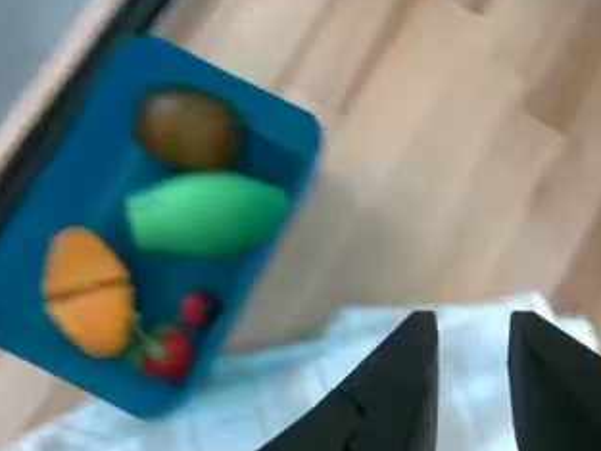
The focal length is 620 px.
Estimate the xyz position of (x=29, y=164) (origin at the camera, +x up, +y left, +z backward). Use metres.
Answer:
(0.038, 0.163, -0.422)

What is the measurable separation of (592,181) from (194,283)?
27.2 cm

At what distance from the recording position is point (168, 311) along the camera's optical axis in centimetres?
41.5

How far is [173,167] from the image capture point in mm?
428

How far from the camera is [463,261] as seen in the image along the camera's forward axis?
1.310ft

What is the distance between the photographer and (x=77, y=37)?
437 mm

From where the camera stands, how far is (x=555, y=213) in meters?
0.40

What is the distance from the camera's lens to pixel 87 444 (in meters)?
0.39

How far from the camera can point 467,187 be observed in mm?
406

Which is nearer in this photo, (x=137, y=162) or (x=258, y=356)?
(x=258, y=356)

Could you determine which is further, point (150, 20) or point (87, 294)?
point (150, 20)

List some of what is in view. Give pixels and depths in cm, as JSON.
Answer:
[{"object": "red strawberry", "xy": [175, 340], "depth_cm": 38.4}, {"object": "orange carrot", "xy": [87, 290], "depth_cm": 38.6}, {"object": "brown kiwi", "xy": [187, 123], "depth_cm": 38.3}]

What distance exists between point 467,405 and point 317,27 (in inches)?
10.60

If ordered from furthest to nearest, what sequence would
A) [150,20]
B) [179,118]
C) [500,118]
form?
[150,20]
[500,118]
[179,118]

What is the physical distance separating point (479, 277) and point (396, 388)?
1.115 ft

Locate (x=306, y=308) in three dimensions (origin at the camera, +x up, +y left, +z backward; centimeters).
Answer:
(-5.3, -0.5, -40.7)

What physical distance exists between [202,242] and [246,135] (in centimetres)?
7.6

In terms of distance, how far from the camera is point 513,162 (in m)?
0.41
